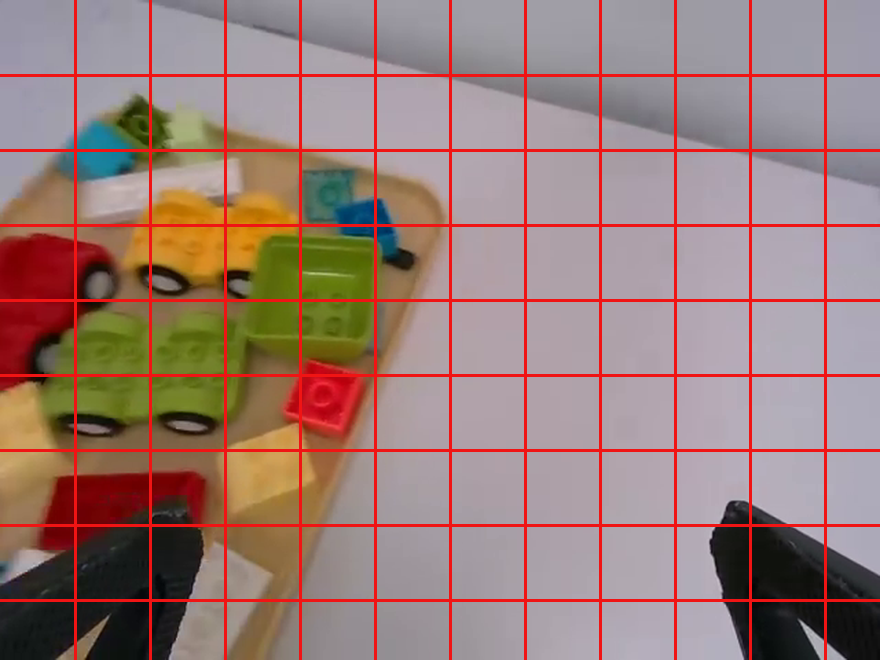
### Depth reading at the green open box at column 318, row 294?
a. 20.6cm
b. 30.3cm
b

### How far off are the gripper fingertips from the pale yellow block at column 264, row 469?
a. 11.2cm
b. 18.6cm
b

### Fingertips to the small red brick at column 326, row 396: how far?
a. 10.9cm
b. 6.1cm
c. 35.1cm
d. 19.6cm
d

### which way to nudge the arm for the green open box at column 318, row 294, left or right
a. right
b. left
b

